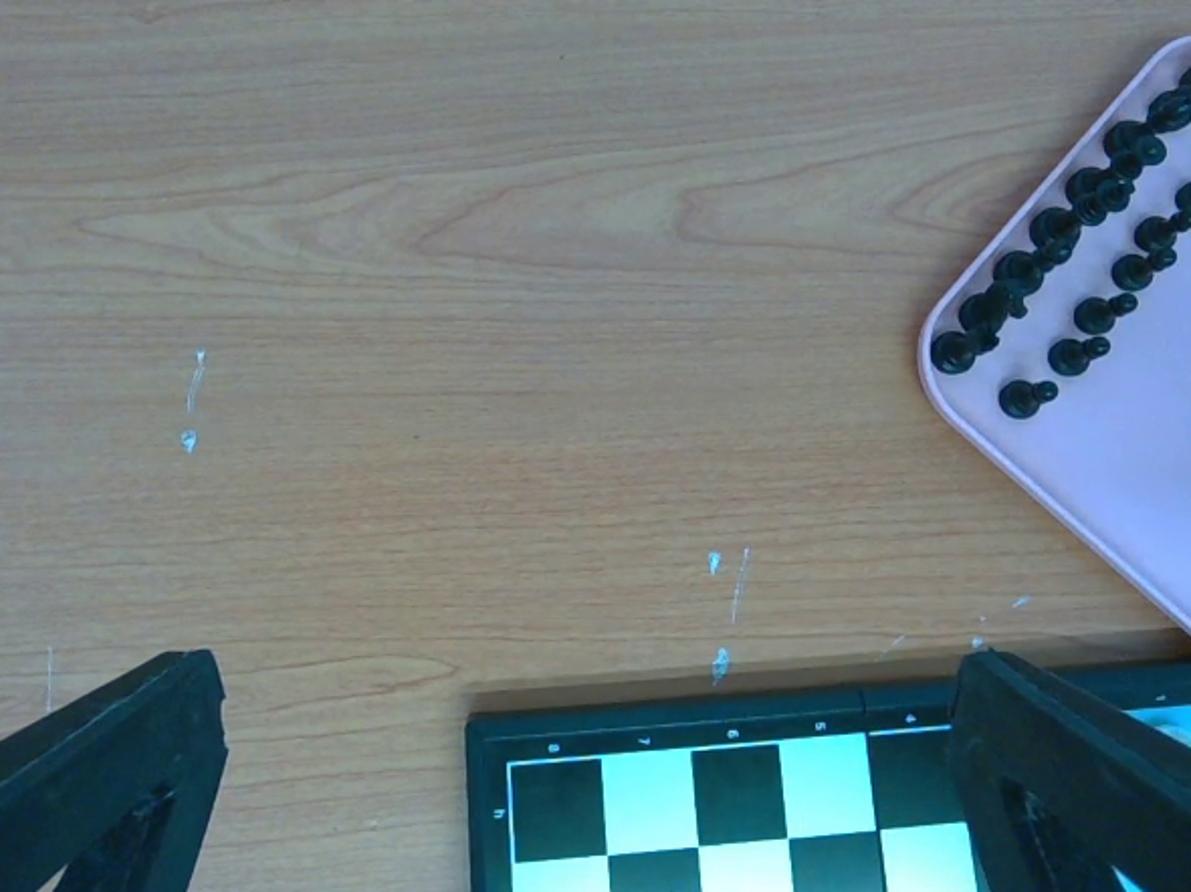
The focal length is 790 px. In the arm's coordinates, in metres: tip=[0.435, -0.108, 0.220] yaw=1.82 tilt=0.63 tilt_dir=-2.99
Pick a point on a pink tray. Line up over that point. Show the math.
Pink tray: pixel (1129, 457)
Going straight down, the gripper lands at: (552, 614)
Error right in the picture ≈ 0.232 m
Error up in the picture ≈ 0.060 m
Picture right, in the arm's axes = (cos(yaw), sin(yaw)) = (cos(1.82), sin(1.82)) = (-0.247, 0.969)
Picture up, in the arm's axes = (-sin(yaw), cos(yaw)) = (-0.969, -0.247)
Move = error right × picture right + error up × picture up = 0.232 × (-0.247, 0.969) + 0.060 × (-0.969, -0.247) = (-0.115, 0.210) m
Goal = tip + move = (0.435, -0.108) + (-0.115, 0.210) = (0.320, 0.102) m
Distance to move = √((-0.115)² + 0.210²) = 0.239 m
Lined up before moving (within 0.02 m)? 0.239 ≥ 0.02, so no
